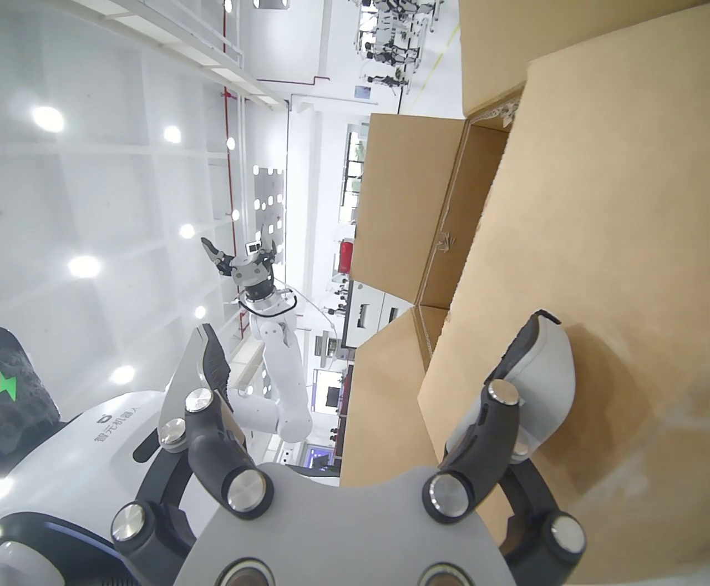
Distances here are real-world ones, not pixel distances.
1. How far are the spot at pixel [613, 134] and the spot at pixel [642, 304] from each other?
about 2.7 inches
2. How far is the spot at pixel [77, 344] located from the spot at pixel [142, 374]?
about 43.9 inches
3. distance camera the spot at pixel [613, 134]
about 3.8 inches
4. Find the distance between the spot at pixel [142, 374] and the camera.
about 164.1 inches
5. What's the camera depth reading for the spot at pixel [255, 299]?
about 23.0 inches
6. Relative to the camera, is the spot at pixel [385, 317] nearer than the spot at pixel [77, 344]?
yes
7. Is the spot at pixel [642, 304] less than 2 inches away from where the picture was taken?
no
